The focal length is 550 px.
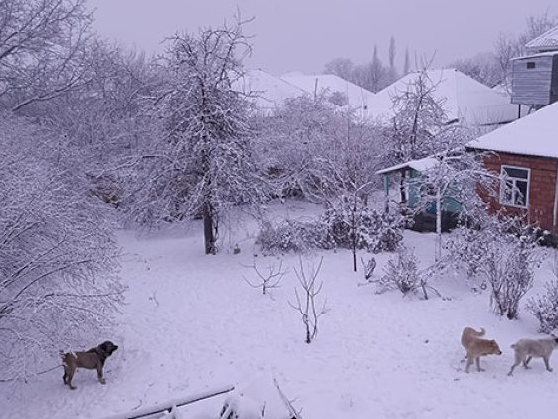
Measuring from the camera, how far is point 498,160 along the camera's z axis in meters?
17.4

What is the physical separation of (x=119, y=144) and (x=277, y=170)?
695 cm

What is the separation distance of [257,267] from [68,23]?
1411 cm

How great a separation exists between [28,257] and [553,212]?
1400 centimetres

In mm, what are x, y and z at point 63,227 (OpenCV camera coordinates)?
(-4103, 340, 10596)

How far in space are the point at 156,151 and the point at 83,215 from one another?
3941mm

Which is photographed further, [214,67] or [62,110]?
[62,110]

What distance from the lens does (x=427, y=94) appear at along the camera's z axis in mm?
21597

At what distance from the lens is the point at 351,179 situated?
2074 centimetres

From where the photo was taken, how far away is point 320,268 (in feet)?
50.2

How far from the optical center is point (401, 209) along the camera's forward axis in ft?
60.7

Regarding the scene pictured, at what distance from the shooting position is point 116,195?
2176 centimetres

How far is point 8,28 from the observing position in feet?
70.0

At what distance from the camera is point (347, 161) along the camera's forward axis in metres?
21.1

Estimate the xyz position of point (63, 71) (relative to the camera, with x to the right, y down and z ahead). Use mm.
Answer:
(-8922, -5720, 23038)

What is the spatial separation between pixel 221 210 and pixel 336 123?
11255 mm

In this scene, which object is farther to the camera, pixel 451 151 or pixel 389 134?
pixel 389 134

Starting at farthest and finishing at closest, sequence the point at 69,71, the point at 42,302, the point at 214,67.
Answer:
the point at 69,71
the point at 214,67
the point at 42,302

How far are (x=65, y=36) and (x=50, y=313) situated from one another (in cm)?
1659

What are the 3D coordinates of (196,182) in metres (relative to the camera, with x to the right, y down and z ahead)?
(-2.48, -0.81, 16.63)

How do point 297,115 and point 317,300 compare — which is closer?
point 317,300

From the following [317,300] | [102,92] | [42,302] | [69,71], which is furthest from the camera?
[102,92]

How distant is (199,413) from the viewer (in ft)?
21.4
